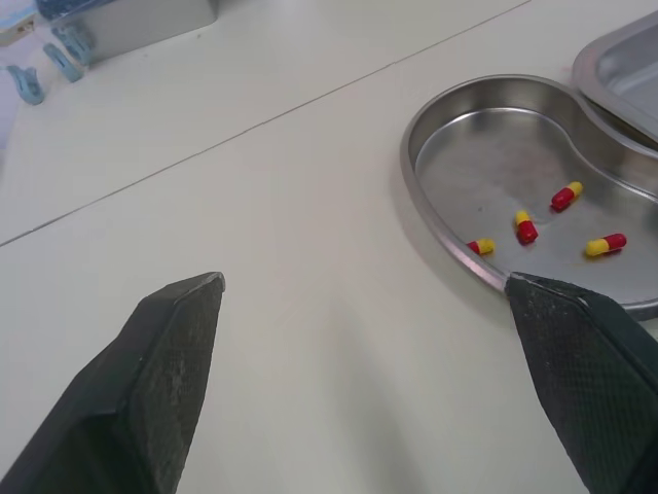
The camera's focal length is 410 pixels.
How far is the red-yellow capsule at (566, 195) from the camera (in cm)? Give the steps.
Real size ~ 2.1 cm
Edges: (553, 208), (580, 183)
Size in the image = sqrt((580 - 553)**2 + (208 - 183)**2) = 37 px
Distance from the camera = focal length * real size / size in the image = 410 * 2.1 / 37 = 23.3 cm
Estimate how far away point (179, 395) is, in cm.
7.0
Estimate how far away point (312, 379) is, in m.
0.197
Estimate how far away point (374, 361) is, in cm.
19.6
